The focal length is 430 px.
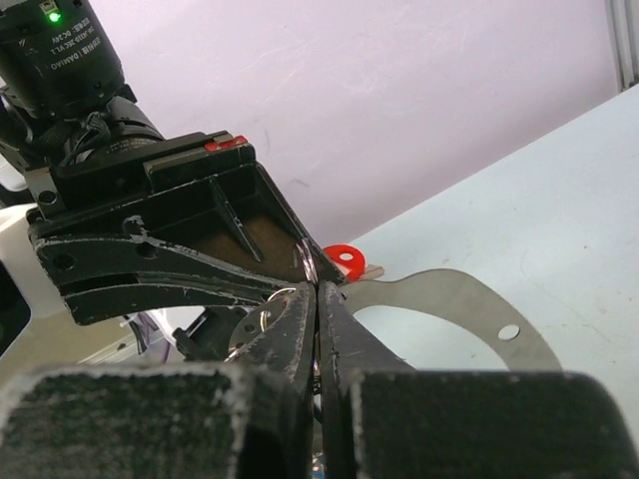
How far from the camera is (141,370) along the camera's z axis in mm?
34

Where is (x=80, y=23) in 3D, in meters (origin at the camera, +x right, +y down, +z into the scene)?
(-0.114, -0.103, 0.202)

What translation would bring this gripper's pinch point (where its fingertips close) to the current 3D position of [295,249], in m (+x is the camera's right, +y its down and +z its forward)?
(-0.010, -0.013, 0.031)

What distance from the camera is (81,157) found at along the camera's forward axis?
0.22 meters

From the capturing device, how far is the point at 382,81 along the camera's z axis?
2.351 ft

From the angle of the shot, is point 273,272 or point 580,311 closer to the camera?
point 273,272

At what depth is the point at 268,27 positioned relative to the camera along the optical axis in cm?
65.4

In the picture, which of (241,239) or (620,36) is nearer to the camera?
(241,239)

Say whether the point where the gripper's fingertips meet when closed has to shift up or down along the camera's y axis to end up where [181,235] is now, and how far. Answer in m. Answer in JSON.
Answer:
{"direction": "up", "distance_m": 0.020}

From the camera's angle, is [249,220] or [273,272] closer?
[273,272]

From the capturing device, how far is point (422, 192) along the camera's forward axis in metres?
0.82

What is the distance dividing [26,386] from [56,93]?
0.22 m

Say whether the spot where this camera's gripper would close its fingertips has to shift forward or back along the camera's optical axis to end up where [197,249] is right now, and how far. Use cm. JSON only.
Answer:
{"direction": "forward", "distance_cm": 3.0}

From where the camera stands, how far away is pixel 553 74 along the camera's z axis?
0.75 metres

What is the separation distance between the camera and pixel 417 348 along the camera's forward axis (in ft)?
1.67

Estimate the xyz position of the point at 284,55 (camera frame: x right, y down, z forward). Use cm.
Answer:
(-5.6, -29.0, 67.6)

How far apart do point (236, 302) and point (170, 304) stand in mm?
33

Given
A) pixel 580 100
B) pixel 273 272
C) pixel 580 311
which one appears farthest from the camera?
pixel 580 100

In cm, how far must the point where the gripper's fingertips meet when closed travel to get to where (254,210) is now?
6.7

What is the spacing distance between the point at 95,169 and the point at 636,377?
1.444 feet

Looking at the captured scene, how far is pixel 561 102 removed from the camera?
77.6 cm

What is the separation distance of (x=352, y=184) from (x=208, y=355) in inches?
17.13

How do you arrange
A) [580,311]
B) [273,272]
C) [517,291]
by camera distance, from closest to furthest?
1. [273,272]
2. [580,311]
3. [517,291]

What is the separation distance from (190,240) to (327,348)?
11.3cm

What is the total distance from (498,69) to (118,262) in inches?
29.39

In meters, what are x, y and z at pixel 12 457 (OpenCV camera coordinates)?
(-0.022, 0.016, 0.030)

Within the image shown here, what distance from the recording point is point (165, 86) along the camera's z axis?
26.45 inches
